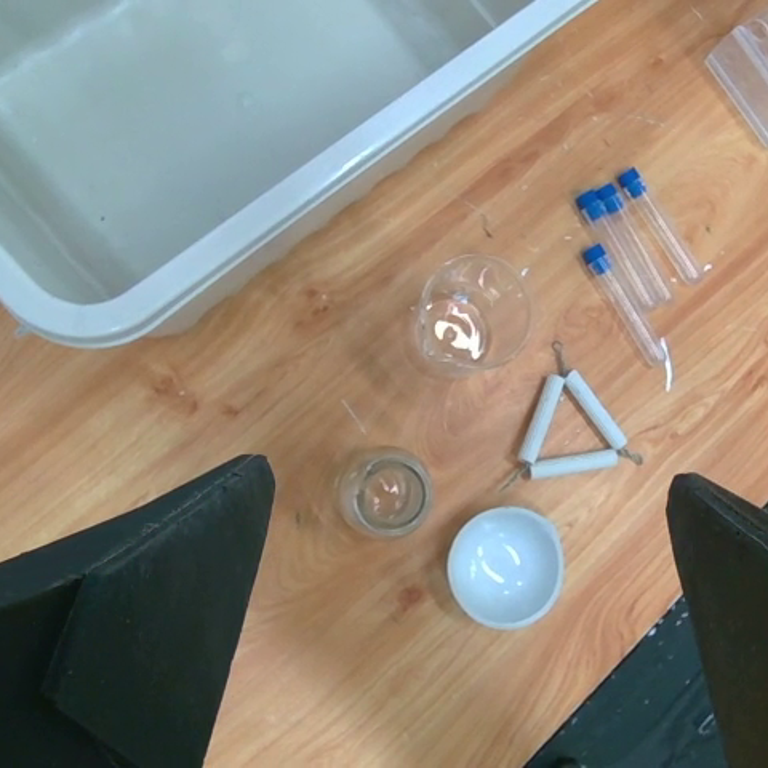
Question: By how much should the gripper move forward to bring its tips level with the white bin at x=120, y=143?
Answer: 25.4 centimeters or so.

Question: What's the horizontal offset of the white bin from the tool tip in this view?
Answer: Just about 19.2 centimeters left.

